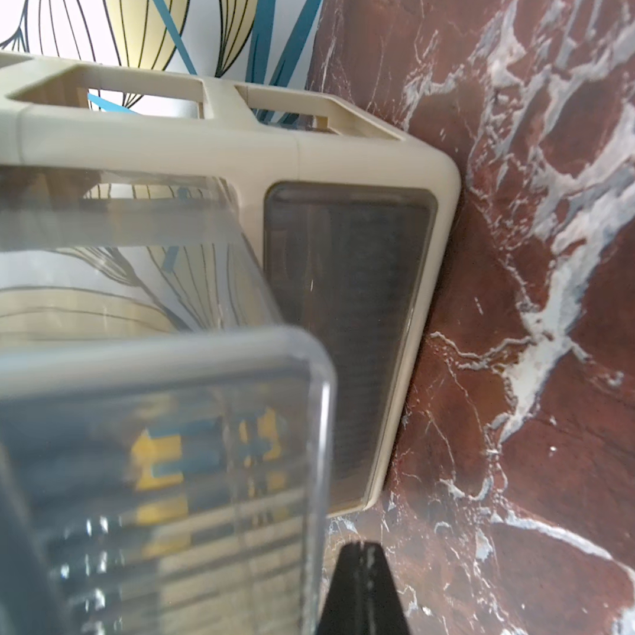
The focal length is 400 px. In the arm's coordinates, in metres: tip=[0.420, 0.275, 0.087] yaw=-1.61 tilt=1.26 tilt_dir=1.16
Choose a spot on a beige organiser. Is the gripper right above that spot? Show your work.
Beige organiser: pixel (353, 164)
Spot straight below the gripper: (588, 510)
Offset right in the picture ≈ -0.053 m
Offset up in the picture ≈ 0.101 m
Picture right, in the arm's axes = (cos(yaw), sin(yaw)) = (cos(-1.61), sin(-1.61)) = (-0.039, -0.999)
Picture up, in the arm's axes = (-sin(yaw), cos(yaw)) = (0.999, -0.039)
Move = offset right × picture right + offset up × picture up = -0.053 × (-0.039, -0.999) + 0.101 × (0.999, -0.039) = (0.103, 0.049) m
New position = tip + move = (0.420, 0.275) + (0.103, 0.049) = (0.523, 0.324) m
Length of the move = √(0.103² + 0.049²) = 0.114 m
Lined up (within 0.02 m)? 0.114 ≥ 0.02, so no
